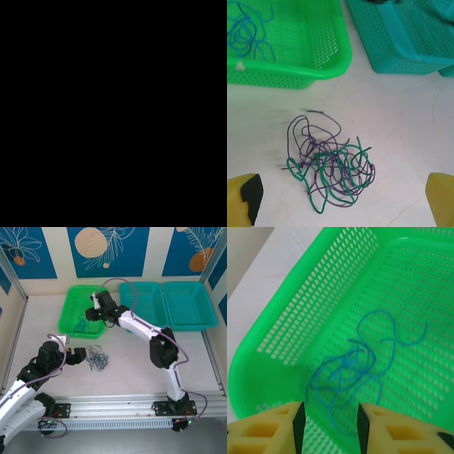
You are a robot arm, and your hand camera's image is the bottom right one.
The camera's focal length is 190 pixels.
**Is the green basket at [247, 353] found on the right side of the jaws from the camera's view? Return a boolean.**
false

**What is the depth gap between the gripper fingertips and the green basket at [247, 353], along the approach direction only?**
13.6 cm

